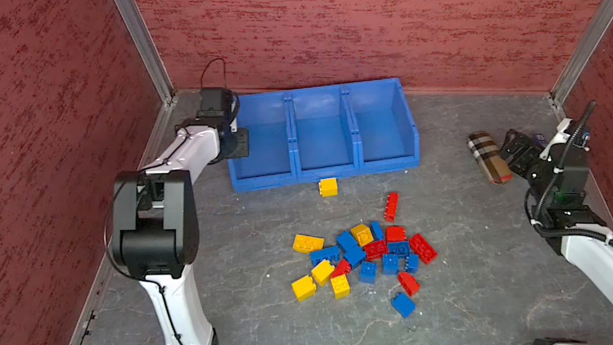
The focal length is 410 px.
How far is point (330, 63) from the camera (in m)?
1.19
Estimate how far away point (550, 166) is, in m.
0.68
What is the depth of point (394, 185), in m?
1.04
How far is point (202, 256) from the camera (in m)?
0.92
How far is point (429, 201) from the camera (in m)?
1.01
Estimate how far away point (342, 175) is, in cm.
104.4
